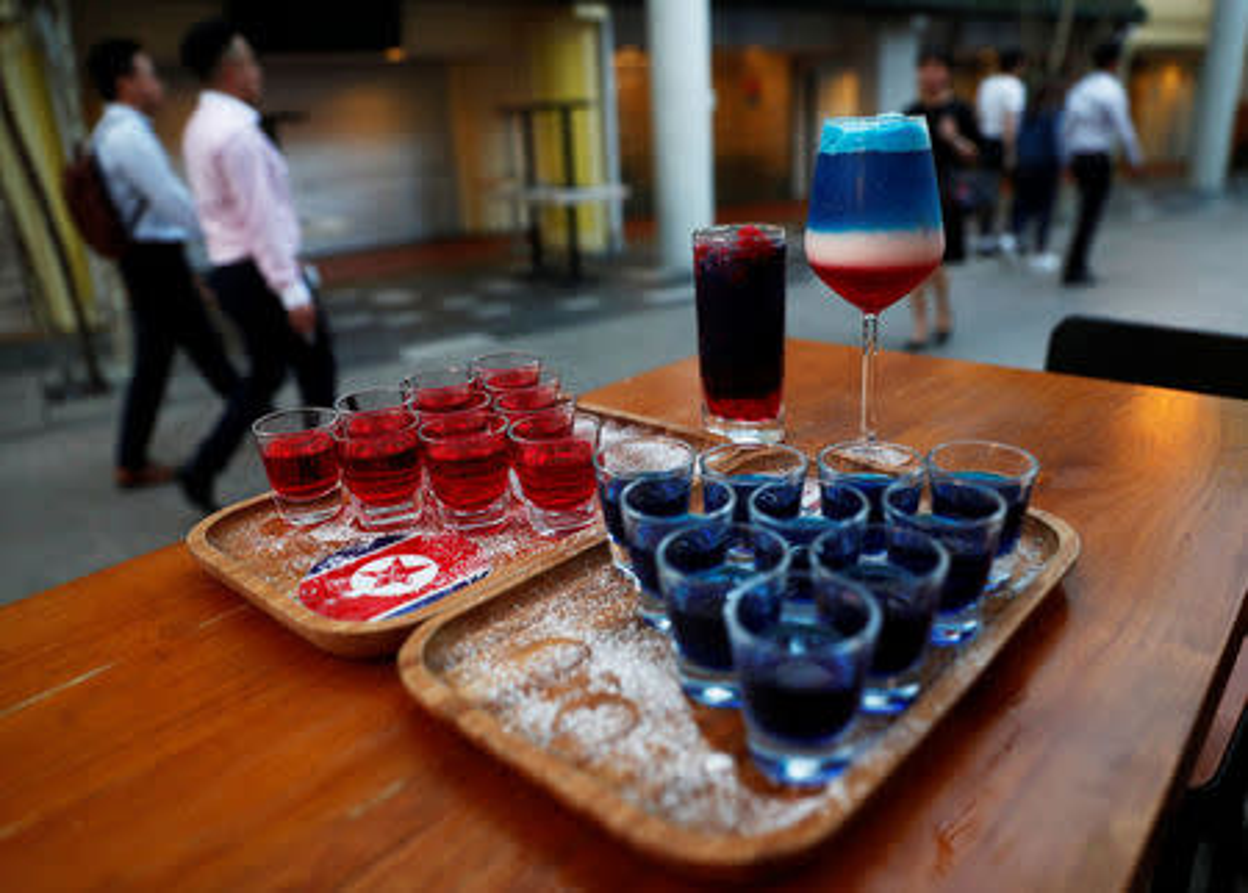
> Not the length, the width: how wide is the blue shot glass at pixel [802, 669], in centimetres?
4 centimetres
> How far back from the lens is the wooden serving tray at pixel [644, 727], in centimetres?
40 centimetres
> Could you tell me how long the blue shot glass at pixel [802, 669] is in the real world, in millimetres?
68 millimetres
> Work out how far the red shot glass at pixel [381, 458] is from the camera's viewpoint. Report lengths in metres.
0.53 metres
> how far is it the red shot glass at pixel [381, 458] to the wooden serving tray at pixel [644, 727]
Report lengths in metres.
0.20 metres
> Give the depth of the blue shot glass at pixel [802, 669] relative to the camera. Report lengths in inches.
14 inches
